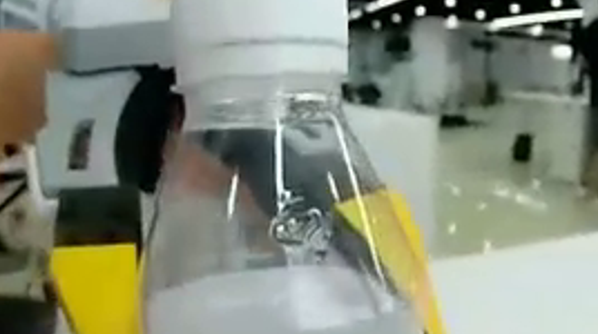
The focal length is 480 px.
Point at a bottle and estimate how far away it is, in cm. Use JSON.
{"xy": [284, 332], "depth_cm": 6.9}
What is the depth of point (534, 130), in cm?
409.6
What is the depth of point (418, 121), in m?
1.789
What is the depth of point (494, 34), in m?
4.488
